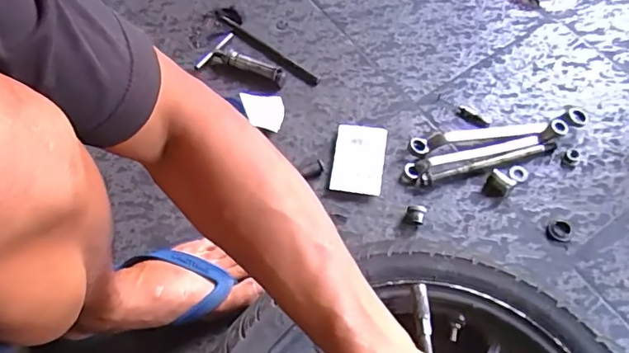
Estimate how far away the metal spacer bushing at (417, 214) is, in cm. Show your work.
Edge pixels: (406, 211), (427, 211)
Real size ≈ 2.7 cm
Size in pixels = 427 - 406 = 21 px
Focal length ≈ 500 px
Distance = focal length * real size / size in pixels = 500 * 2.7 / 21 = 64.3 cm
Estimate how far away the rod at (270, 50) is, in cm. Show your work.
Edge pixels: (218, 9), (314, 86)
Real size ≈ 19.7 cm
Size in pixels = sqrt((314 - 218)^2 + (86 - 9)^2) = 123 px
Distance = focal length * real size / size in pixels = 500 * 19.7 / 123 = 80.1 cm
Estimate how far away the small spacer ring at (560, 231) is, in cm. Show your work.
Edge pixels: (545, 232), (572, 232)
Real size ≈ 3.4 cm
Size in pixels = 572 - 545 = 27 px
Distance = focal length * real size / size in pixels = 500 * 3.4 / 27 = 63.0 cm
